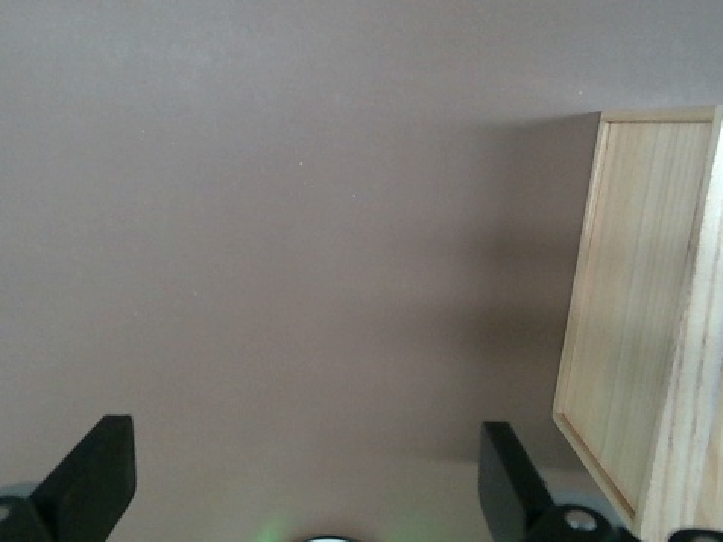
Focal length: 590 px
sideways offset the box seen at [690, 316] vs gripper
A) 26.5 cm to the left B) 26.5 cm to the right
B

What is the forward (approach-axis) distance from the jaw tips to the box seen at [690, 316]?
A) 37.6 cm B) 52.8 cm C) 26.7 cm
C

